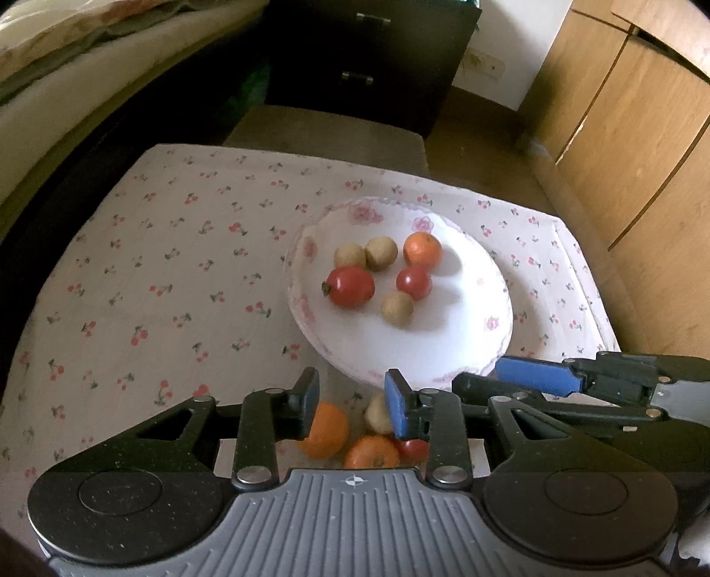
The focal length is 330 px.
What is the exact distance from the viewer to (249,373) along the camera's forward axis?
0.214 m

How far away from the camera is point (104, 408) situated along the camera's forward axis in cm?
16.9

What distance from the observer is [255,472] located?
0.200ft

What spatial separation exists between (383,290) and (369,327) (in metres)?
0.038

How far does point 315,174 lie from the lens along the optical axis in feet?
1.139

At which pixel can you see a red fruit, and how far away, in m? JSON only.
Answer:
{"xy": [413, 448], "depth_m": 0.192}

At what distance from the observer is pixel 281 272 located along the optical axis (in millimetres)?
267

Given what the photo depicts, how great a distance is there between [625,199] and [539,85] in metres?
0.705

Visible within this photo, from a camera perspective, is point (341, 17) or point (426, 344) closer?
point (426, 344)

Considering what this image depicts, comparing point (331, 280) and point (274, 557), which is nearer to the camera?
point (274, 557)

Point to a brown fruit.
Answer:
(378, 415)

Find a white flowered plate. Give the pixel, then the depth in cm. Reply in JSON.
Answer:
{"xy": [444, 351], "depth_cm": 25.0}

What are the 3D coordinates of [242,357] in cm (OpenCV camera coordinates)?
(-7.7, 4.0, 22.0)

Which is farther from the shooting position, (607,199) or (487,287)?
(607,199)

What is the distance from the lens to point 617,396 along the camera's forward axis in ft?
0.424

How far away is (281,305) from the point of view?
9.81 inches

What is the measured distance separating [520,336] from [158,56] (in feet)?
1.780

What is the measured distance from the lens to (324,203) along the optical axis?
1.081 feet

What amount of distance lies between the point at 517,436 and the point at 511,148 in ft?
4.703

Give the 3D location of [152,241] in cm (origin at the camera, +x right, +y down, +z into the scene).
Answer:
(-17.8, -5.1, 25.2)
